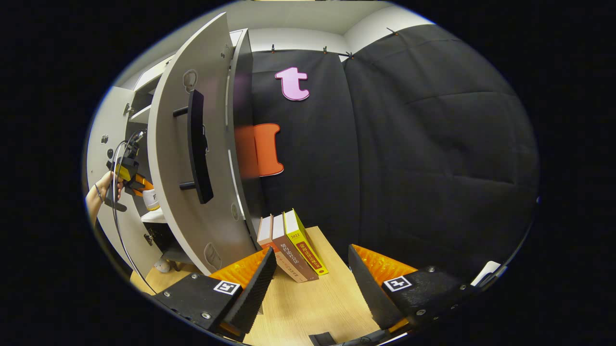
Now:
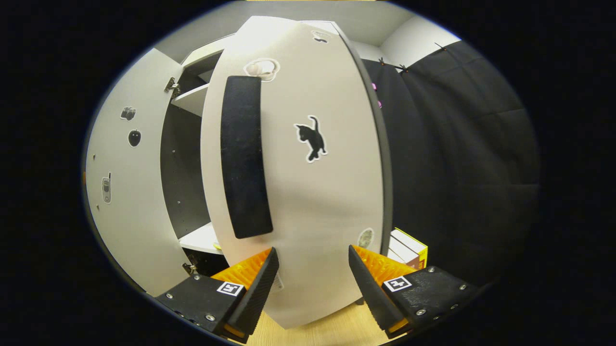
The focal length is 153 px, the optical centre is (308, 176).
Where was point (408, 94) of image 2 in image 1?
[345, 81]
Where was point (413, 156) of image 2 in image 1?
[338, 142]
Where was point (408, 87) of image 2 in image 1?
[347, 74]
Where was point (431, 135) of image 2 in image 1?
[365, 120]
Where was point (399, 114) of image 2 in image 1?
[327, 102]
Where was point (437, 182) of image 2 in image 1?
[368, 165]
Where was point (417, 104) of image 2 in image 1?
[355, 90]
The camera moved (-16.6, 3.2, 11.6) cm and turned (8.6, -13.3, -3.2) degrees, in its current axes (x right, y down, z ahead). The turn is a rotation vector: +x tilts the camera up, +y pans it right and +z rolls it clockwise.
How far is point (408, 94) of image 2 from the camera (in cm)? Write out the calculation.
Same point in image 1: (345, 81)
Lens distortion: too large to triangulate
Depth by eye ~ 66.0 cm
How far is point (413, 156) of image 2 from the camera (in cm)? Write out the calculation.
Same point in image 1: (338, 142)
Lens distortion: too large to triangulate
Depth by eye ~ 59.9 cm
